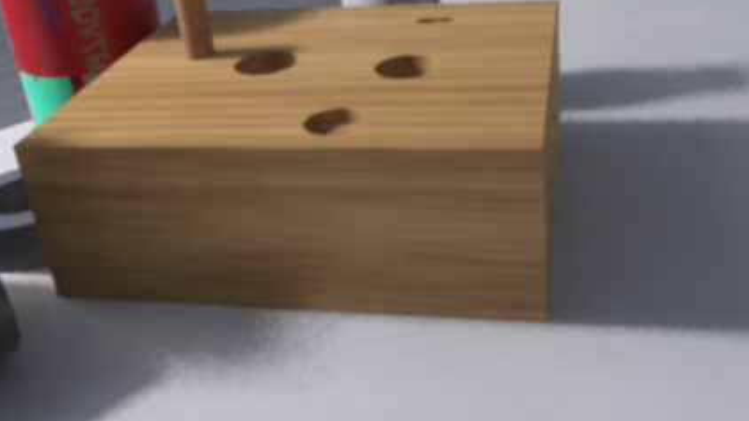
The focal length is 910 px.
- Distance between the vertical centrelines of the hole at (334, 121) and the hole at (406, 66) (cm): 5
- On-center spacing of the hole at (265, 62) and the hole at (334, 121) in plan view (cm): 7
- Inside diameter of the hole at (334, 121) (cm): 2
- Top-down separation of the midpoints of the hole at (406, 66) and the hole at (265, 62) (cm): 5
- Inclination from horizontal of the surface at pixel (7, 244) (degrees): 90
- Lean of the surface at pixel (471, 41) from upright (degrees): 90
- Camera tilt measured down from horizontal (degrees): 30
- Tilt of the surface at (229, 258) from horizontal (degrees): 90
